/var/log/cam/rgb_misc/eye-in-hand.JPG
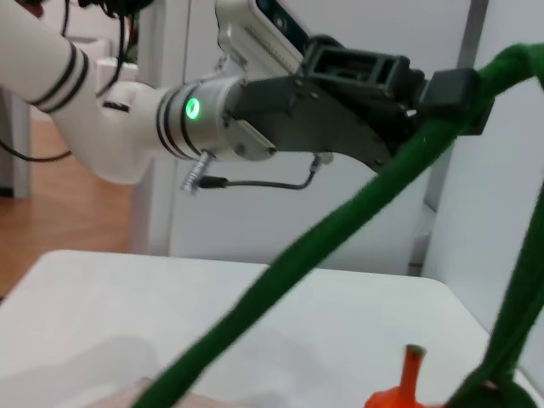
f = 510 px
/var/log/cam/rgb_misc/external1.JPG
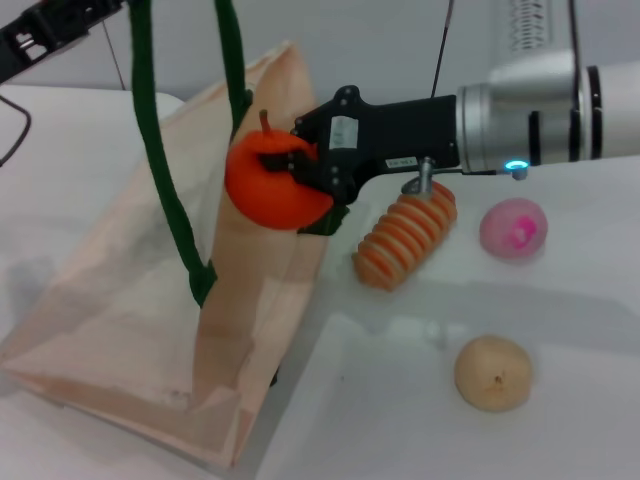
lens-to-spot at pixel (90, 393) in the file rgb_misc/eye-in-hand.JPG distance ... 457 mm
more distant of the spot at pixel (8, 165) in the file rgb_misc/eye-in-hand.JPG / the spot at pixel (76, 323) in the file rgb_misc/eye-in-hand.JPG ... the spot at pixel (8, 165) in the file rgb_misc/eye-in-hand.JPG
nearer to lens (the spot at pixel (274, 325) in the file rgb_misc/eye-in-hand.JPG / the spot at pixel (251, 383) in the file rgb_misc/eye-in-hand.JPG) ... the spot at pixel (251, 383) in the file rgb_misc/eye-in-hand.JPG
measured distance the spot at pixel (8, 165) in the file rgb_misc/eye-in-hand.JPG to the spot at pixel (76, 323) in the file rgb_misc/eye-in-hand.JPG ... 2365 mm
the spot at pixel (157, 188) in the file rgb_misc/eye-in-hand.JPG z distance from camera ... 738 mm
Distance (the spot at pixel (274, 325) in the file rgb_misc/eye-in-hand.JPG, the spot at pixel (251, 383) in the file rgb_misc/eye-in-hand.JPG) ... 110 mm
